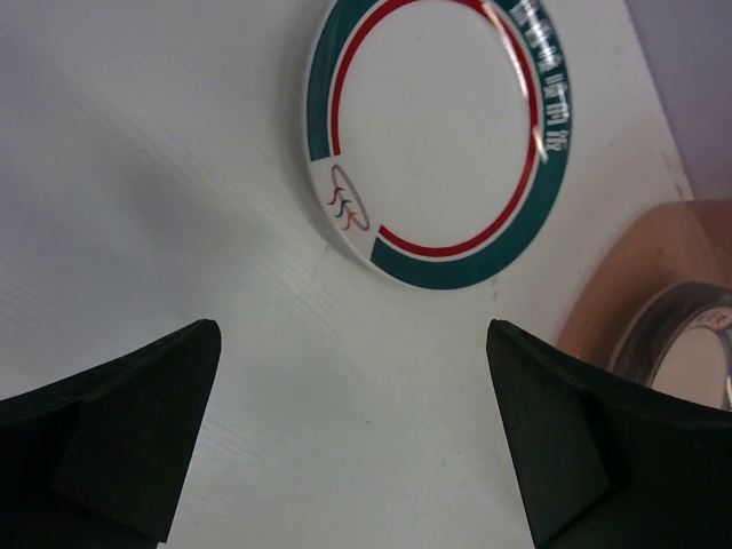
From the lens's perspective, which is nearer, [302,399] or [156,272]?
[156,272]

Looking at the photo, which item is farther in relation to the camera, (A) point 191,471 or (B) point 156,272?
(A) point 191,471

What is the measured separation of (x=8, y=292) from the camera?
0.19m

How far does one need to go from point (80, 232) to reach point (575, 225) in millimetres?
337

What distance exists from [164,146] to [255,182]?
0.148 ft

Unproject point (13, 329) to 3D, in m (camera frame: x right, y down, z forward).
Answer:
(-0.154, 0.021, 0.191)

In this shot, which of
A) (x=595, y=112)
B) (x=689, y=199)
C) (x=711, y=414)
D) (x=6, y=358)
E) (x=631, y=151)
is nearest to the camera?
(x=711, y=414)

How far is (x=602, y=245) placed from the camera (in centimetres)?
38.1

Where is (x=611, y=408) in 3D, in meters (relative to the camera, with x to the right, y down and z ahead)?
(0.041, 0.022, 0.075)

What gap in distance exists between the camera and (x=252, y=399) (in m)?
0.25

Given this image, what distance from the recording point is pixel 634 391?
0.09m

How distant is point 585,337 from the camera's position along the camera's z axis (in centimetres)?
37.5

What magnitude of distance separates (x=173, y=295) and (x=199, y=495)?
0.12 m

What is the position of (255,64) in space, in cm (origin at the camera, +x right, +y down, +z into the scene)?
(-5.6, -10.7, 21.9)

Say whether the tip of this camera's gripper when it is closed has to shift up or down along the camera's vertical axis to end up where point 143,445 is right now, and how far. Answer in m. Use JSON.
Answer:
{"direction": "down", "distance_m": 0.021}

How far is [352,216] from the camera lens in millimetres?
250

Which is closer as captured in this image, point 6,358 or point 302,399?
point 6,358

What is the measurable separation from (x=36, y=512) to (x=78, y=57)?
187mm

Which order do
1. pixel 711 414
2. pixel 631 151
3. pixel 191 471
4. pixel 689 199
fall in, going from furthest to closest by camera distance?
pixel 689 199
pixel 631 151
pixel 191 471
pixel 711 414

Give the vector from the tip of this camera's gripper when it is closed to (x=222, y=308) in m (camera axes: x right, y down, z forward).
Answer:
(-0.071, -0.002, 0.083)

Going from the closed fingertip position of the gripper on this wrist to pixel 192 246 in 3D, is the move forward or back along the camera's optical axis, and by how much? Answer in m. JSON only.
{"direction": "forward", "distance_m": 0.071}

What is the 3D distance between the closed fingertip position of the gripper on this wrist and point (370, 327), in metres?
0.13

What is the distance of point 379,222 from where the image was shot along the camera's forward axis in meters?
0.27

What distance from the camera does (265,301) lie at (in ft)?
0.80

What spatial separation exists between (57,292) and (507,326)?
19.0 cm

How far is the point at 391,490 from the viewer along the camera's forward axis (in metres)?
0.31

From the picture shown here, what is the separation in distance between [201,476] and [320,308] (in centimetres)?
11.3
